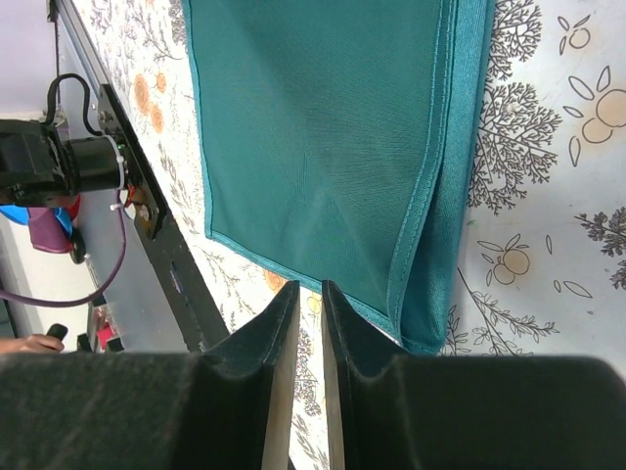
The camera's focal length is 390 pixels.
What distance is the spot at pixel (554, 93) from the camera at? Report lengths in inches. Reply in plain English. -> 5 inches, roughly.
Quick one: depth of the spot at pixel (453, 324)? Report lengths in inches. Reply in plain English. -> It's 7 inches away.
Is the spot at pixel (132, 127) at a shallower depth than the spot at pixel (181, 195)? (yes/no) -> no
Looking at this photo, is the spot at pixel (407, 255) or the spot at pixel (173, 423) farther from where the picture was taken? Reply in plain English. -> the spot at pixel (407, 255)
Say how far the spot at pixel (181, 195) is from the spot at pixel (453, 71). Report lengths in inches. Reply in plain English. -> Roughly 12 inches in a straight line.
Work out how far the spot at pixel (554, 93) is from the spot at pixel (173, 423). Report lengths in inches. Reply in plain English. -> My estimate is 6 inches.
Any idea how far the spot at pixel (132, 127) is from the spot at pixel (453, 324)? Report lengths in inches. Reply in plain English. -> Approximately 16 inches.
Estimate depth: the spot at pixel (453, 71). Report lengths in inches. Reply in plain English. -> Roughly 6 inches.
